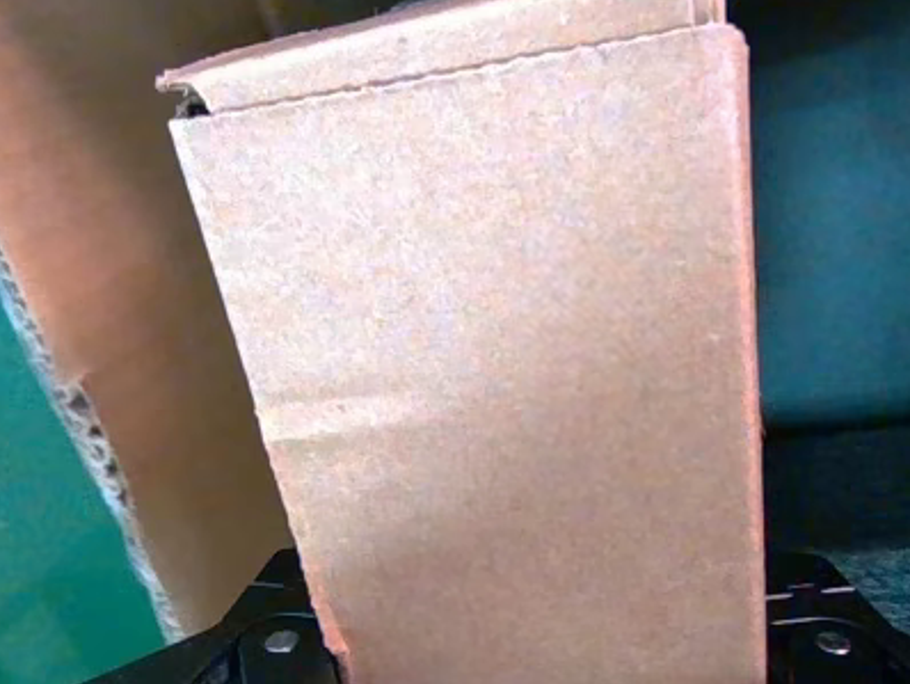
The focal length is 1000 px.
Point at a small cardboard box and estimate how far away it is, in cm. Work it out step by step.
Location: (513, 392)
Opposite edges: (302, 556), (762, 434)
Apparent span = √((762 - 302)² + (556 - 434)²) = 476 px
Physical span ≈ 5.6 cm
Distance = focal length · physical span / apparent span = 1000 · 5.6 / 476 = 11.8 cm
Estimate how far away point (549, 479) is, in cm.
11.4
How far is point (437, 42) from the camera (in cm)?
9.4
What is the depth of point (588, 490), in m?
0.114
